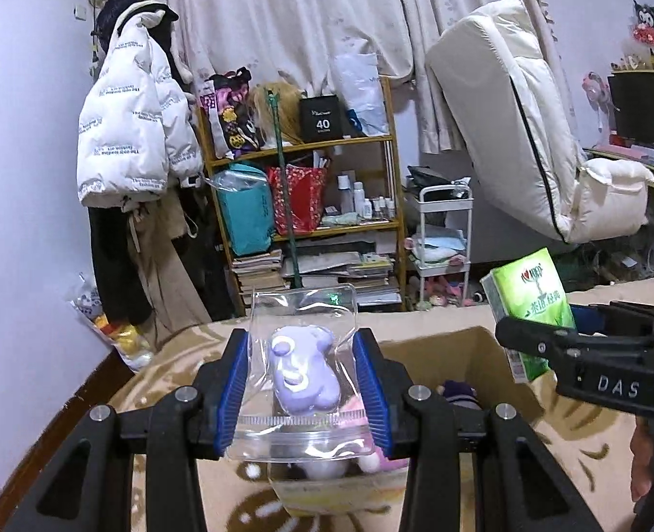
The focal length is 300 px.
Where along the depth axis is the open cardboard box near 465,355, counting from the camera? It's about 0.331 m away.
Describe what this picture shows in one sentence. Your black gripper with blue pads holds a clear plastic packet with a purple bear-shaped item over an open box on a patterned beige cloth, in a cluttered room with a shelf, a hanging white jacket and a small white cart.
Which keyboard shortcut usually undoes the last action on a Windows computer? Ctrl+Z
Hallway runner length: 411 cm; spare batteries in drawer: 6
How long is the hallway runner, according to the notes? 411 cm
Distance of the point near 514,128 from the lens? 0.646 m.
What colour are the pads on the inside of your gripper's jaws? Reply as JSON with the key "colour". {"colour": "blue"}
